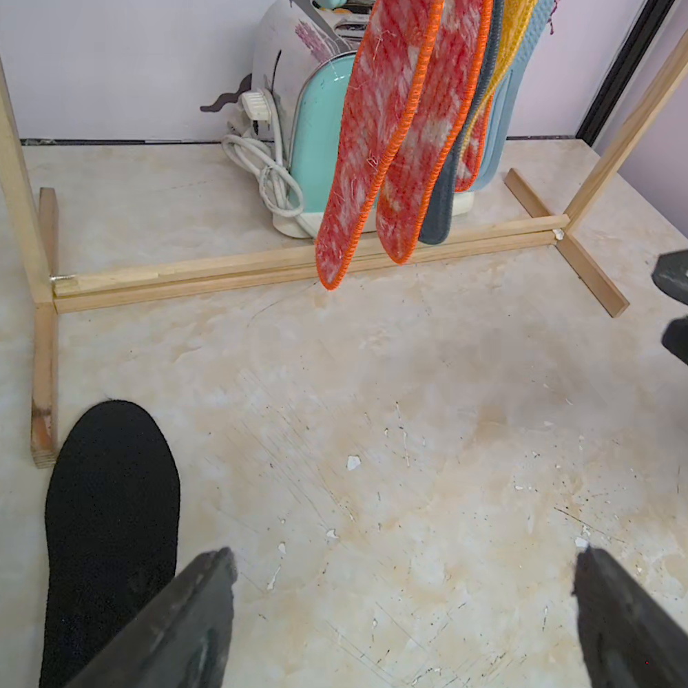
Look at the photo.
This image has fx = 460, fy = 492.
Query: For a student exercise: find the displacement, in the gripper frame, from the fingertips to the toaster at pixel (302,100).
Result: 0.09 metres left, 0.06 metres up and 0.40 metres forward from the fingertips.
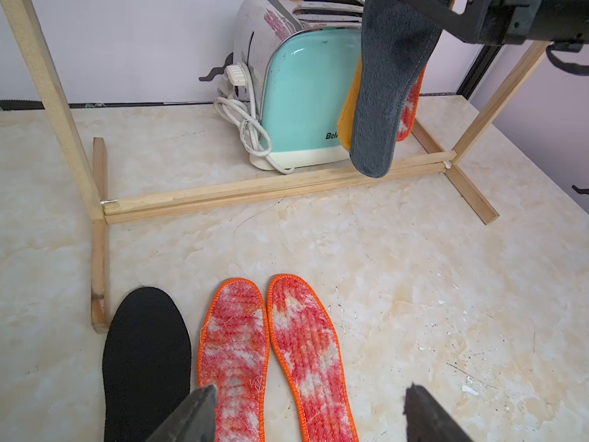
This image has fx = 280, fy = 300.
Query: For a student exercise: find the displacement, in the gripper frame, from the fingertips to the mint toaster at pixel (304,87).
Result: 0.00 metres left, 0.09 metres up and 0.36 metres forward from the fingertips.
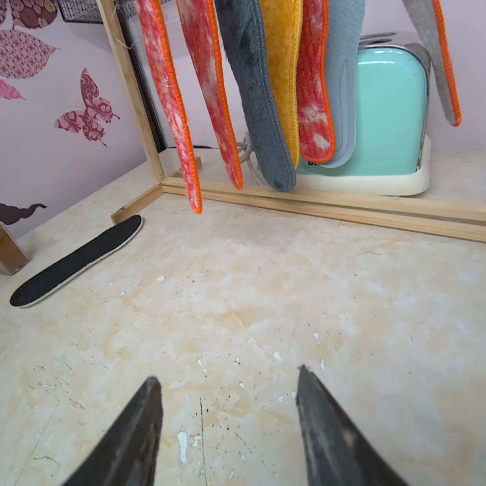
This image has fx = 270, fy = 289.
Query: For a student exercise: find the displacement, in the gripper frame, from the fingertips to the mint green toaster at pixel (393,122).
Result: 0.21 metres right, 0.05 metres up and 0.32 metres forward from the fingertips.
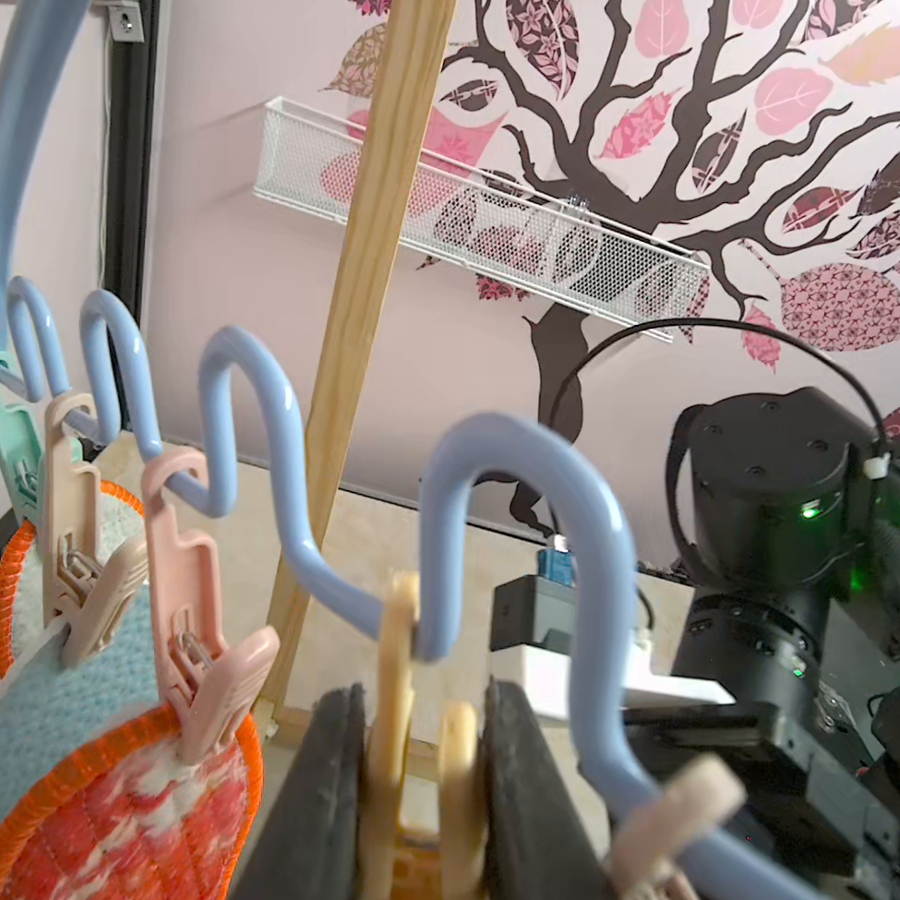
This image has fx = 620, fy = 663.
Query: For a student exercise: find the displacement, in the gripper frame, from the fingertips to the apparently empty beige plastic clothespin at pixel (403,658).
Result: 0.00 metres left, 0.02 metres up and 0.01 metres back from the fingertips.
